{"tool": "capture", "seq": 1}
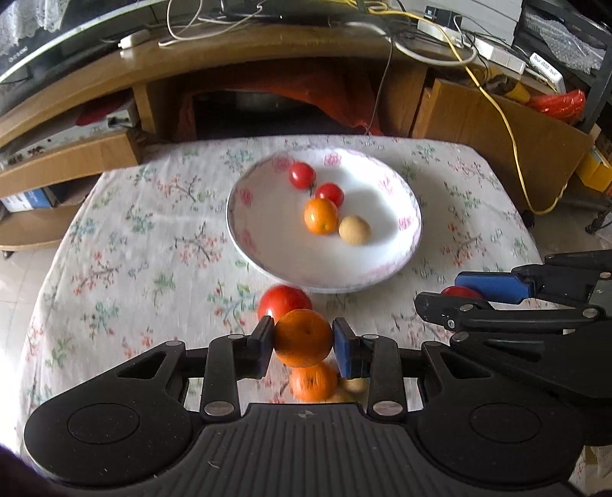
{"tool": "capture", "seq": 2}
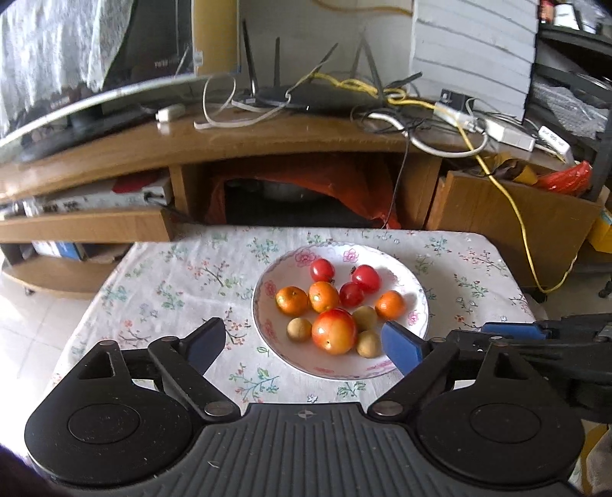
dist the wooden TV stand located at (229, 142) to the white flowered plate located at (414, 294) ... 0.30 m
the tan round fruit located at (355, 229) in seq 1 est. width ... 0.03 m
